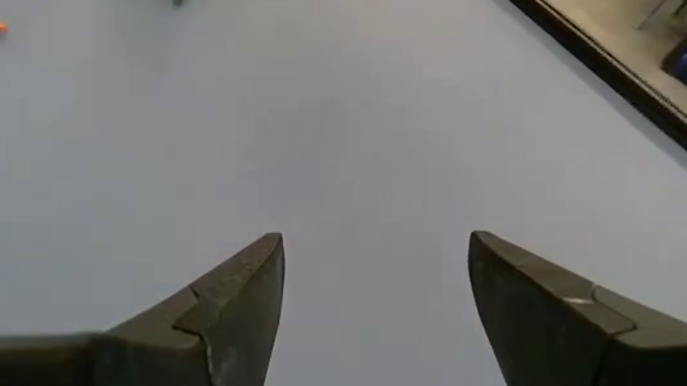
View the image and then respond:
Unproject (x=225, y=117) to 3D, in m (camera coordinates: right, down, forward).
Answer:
(-0.080, -0.051, 0.282)

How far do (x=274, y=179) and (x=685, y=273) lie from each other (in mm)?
288

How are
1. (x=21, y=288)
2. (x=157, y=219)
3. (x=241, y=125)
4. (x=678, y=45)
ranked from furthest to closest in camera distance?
(x=678, y=45), (x=241, y=125), (x=157, y=219), (x=21, y=288)

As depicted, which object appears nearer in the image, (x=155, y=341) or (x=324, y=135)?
(x=155, y=341)

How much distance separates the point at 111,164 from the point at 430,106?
233 mm

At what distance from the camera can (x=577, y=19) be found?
8.501 ft

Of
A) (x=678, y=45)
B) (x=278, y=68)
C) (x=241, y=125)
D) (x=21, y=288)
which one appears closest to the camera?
(x=21, y=288)

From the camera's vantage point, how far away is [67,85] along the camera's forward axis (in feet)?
0.880

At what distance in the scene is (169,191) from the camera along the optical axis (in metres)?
0.240

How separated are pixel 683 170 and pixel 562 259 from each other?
18.7cm

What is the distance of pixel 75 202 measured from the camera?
0.223 metres

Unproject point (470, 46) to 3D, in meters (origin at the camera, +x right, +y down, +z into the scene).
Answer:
(0.124, -0.143, 0.406)

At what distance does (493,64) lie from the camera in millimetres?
397

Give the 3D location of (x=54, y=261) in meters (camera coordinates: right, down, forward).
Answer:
(-0.141, 0.033, 0.202)

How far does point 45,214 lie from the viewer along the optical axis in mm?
215

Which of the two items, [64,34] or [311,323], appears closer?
[311,323]

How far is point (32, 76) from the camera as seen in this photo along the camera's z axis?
10.48 inches

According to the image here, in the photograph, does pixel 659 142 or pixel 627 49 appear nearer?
pixel 659 142

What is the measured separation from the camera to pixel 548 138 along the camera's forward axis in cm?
34.8

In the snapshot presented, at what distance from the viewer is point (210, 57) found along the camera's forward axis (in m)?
0.315

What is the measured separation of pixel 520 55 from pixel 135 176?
369mm

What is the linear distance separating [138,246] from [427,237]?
165mm

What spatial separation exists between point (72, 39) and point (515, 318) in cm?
33.9
